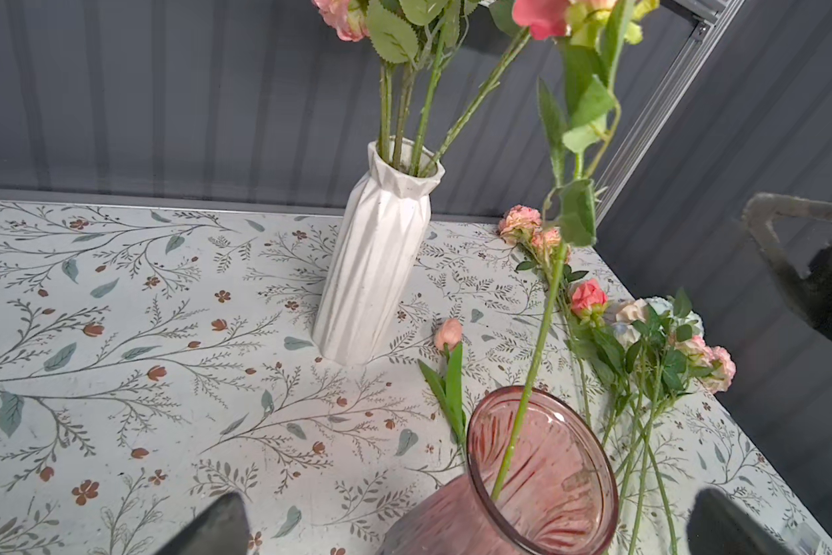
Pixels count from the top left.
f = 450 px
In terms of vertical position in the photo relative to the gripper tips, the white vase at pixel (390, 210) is further up.
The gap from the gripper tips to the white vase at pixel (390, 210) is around 32.9 cm.
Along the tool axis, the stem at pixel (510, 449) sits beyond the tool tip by 15.0 cm.
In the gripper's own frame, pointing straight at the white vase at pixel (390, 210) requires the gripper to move down.
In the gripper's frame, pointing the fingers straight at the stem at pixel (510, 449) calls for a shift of 3.0 cm right and 14.9 cm down.
